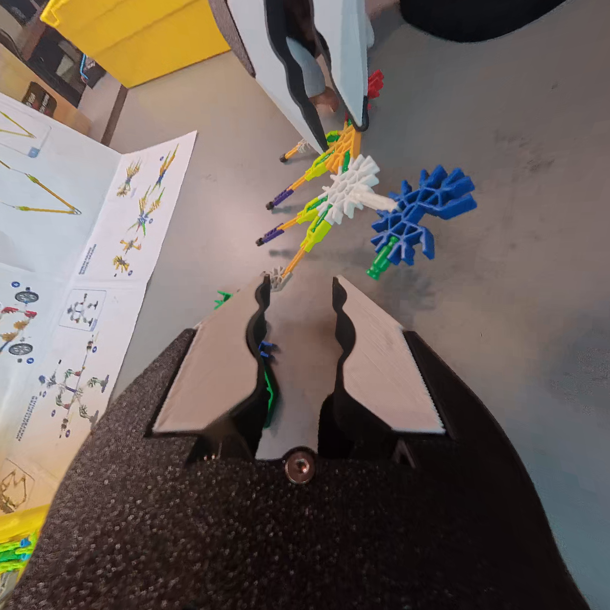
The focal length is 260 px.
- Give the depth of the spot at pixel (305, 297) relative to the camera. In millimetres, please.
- roughly 177 mm
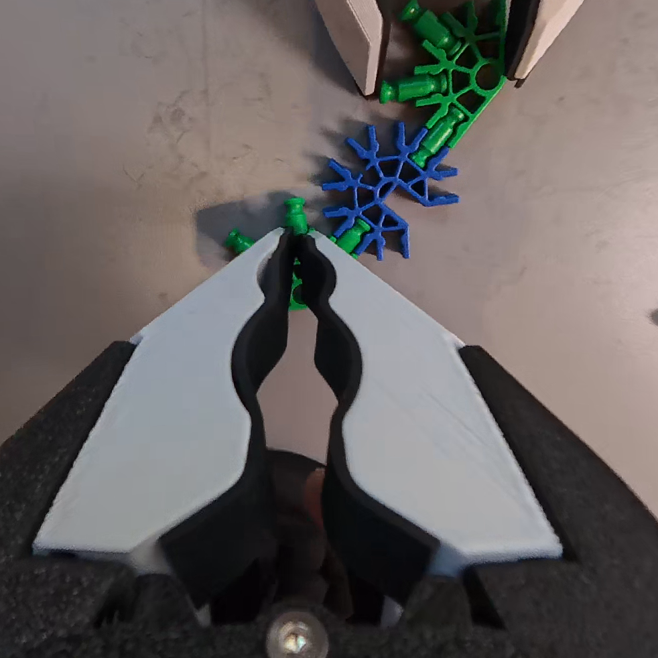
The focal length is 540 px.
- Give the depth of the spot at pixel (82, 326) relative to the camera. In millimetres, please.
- roughly 166 mm
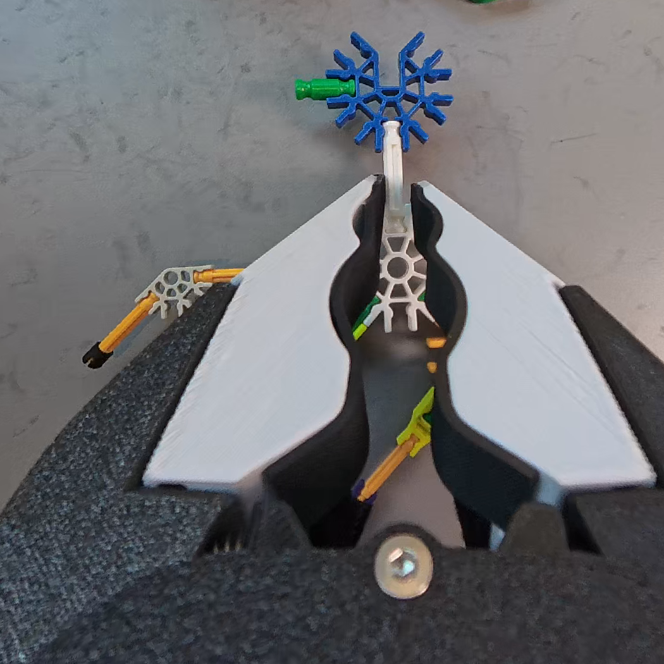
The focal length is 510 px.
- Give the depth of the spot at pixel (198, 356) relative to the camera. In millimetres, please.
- roughly 87 mm
